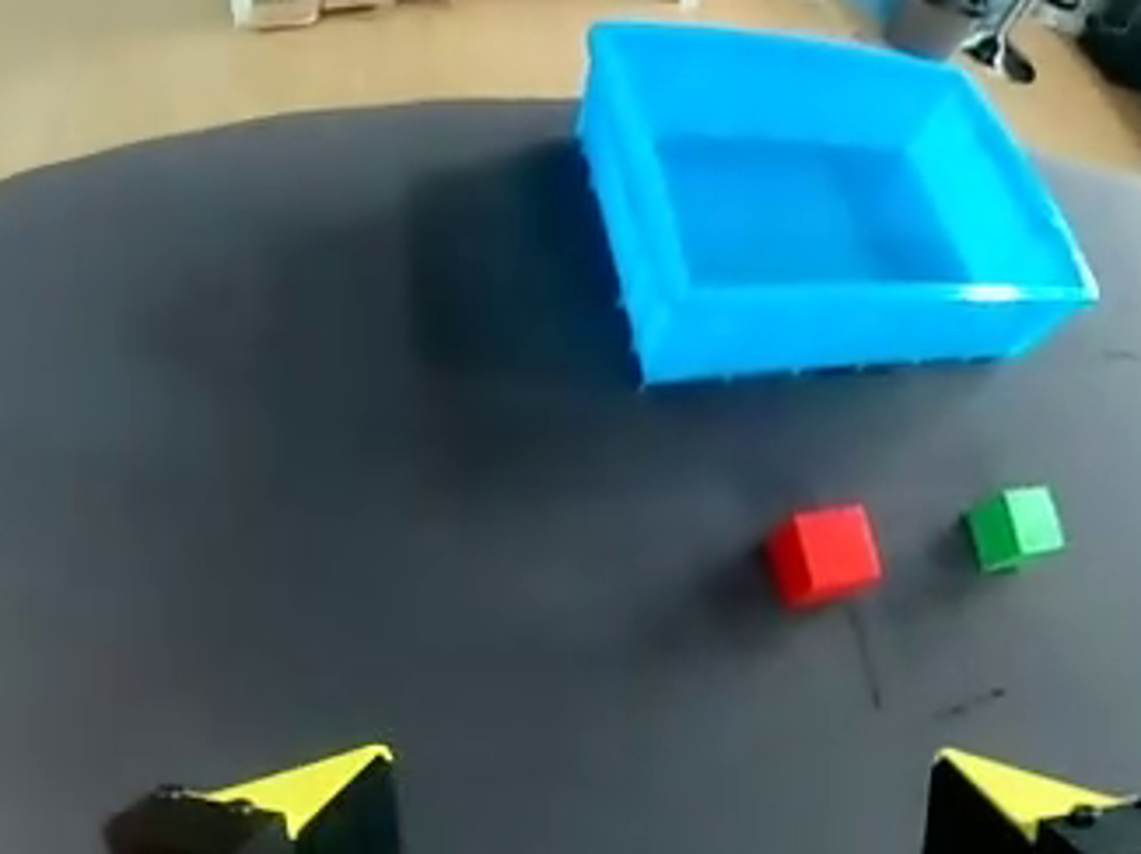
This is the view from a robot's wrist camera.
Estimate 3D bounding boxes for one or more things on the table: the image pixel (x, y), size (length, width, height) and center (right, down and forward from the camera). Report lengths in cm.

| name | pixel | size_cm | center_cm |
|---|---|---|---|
| red cube | [820, 554] | [3.3, 3.2, 2.8] | [9.6, 5.2, 26.9] |
| green cube | [1013, 530] | [3.4, 3.2, 2.8] | [19.8, 4.5, 28.6] |

